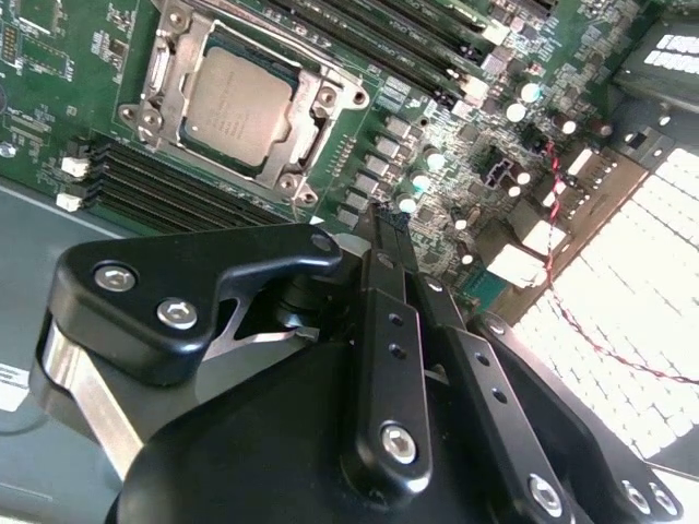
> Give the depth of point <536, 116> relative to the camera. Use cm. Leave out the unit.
19.8
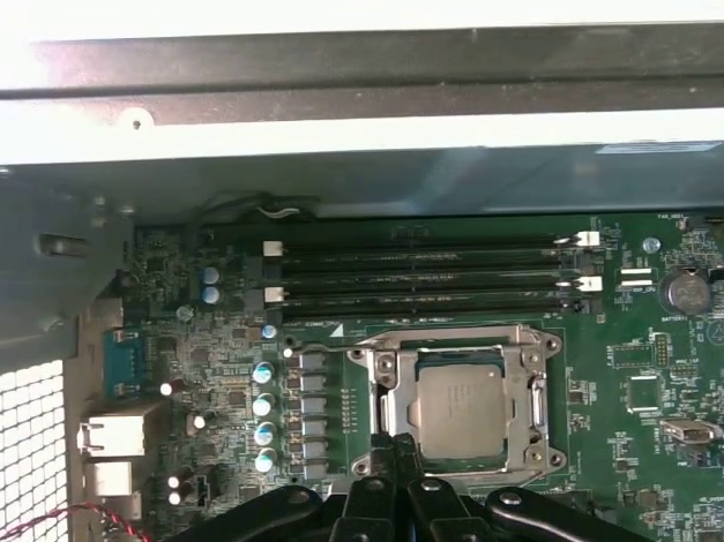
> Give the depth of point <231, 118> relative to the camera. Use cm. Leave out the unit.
7.1
